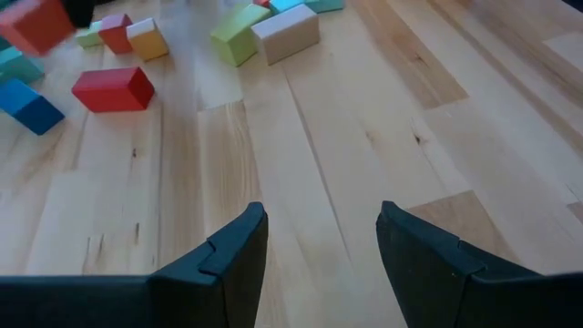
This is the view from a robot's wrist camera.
Question: If the gripper were lined up over the beige block at (286, 33) but meant to reach the blue block at (27, 106), which way should it shift in the image, right or left?
Answer: left

Question: Which way does the blue block at (27, 106) slide in the picture if it's pulled away from the beige block at (286, 33), left or right?
Answer: left

Question: If the two vertical halves of the frame changed places, would the red block at (112, 90) be found to the right of the centre line?
Answer: yes

Question: Which side, right or left, should the arm veer to avoid clipping the red block at (112, 90)?
Answer: right

